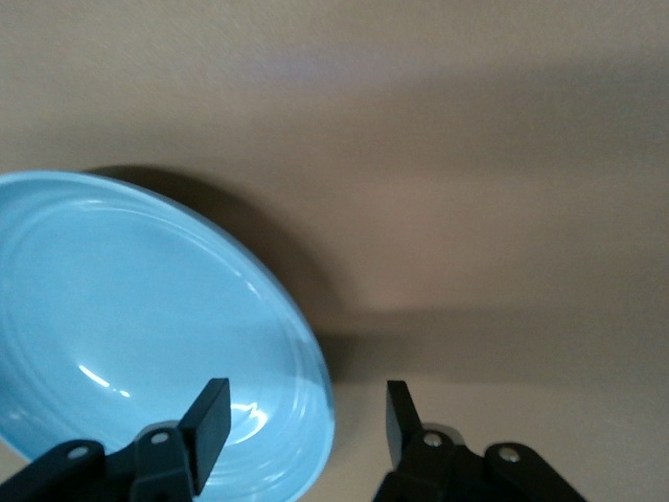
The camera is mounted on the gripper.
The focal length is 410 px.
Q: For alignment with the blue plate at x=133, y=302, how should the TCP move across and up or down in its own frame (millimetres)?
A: Left: 83 mm, up: 34 mm.
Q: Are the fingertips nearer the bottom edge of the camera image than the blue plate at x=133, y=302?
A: Yes.
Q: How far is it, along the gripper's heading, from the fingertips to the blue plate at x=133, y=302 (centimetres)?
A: 2.7 cm.
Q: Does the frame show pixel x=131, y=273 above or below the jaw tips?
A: Above.
